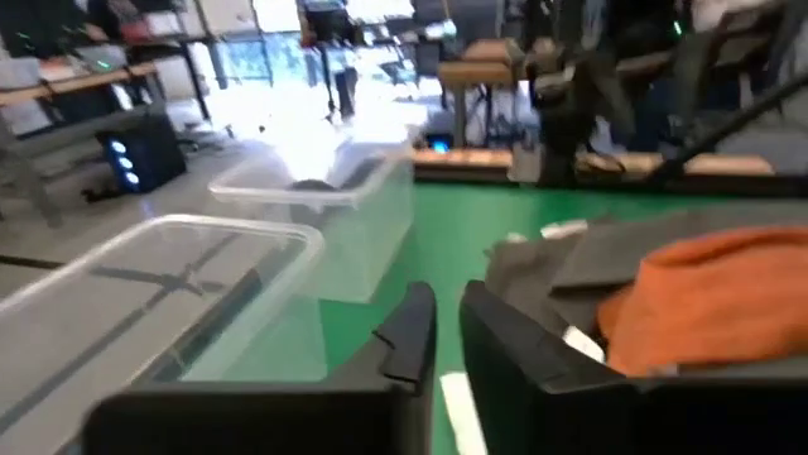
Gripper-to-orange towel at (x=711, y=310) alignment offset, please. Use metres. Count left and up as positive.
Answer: (-0.189, -0.084)
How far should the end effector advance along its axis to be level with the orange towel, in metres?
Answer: 0.137
